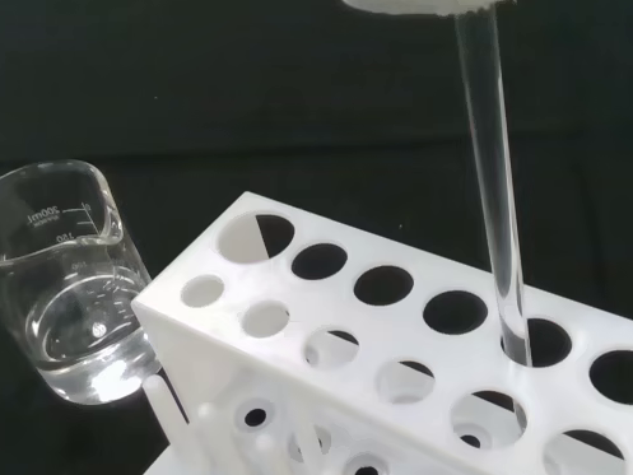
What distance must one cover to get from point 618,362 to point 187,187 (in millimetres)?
272

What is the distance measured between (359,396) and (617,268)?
19.4cm

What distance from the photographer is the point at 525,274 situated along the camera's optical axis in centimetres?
38.5

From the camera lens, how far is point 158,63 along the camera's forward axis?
2.012ft

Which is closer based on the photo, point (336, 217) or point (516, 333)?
point (516, 333)

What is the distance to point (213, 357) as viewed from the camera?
290 millimetres

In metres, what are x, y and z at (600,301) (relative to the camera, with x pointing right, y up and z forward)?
(0.134, -0.030, 0.366)

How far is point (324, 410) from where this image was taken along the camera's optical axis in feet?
0.84

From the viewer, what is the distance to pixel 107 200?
33.1 centimetres

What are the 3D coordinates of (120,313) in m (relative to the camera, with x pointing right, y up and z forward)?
(-0.089, -0.035, 0.357)

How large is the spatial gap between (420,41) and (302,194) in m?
0.18

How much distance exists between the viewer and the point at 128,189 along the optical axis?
497 mm

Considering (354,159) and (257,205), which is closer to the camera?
(257,205)

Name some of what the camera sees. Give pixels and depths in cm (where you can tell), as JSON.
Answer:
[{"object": "clear glass rod", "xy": [493, 177]}, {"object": "white test tube rack", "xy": [307, 341], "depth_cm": 26.4}]

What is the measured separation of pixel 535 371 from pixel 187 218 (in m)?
0.27

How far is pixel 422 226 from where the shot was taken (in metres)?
0.42

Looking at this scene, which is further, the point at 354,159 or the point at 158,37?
the point at 158,37

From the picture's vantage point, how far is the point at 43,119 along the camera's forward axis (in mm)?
579
